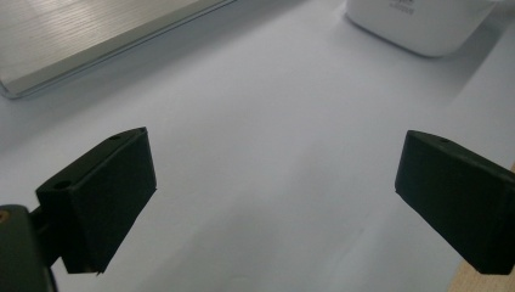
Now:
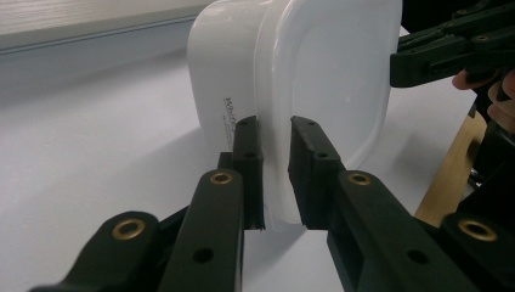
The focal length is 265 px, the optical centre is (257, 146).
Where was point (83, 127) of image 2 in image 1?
[198, 80]
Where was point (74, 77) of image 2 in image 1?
[184, 49]
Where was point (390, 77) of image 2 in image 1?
moved
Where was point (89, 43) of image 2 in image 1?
[187, 25]
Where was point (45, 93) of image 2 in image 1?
[168, 63]
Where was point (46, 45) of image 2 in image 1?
[161, 32]
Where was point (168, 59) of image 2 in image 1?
[248, 22]
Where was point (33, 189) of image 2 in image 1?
[177, 123]
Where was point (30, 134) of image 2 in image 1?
[166, 90]
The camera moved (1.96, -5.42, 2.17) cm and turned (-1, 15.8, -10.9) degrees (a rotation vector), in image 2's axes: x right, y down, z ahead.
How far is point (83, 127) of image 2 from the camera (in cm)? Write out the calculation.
Same point in image 1: (198, 80)
Lens distortion: small
With the camera's turn undone = (198, 80) rotated by (1, -15.8, 10.9) degrees = (130, 50)
Disparity in y = 50 - 127 = -77 px
Pixels from centre = 50 - 146 = -96 px
Depth = (focal length * move down - pixels from centre * move ahead) / disparity = (265 * (-5.42) - (-96) * 2.17) / (-77) = (-1436.3 - (-208.32)) / (-77) = -1227.98 / (-77) = 15.9 cm
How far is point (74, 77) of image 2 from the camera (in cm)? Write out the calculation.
Same point in image 1: (184, 49)
Lens distortion: small
With the camera's turn undone = (184, 49) rotated by (1, -15.8, 10.9) degrees = (120, 11)
Disparity in y = 11 - 77 = -66 px
Pixels from centre = 11 - 146 = -135 px
Depth = (focal length * move down - pixels from centre * move ahead) / disparity = (265 * (-5.42) - (-135) * 2.17) / (-66) = (-1436.3 - (-292.95)) / (-66) = -1143.35 / (-66) = 17.3 cm
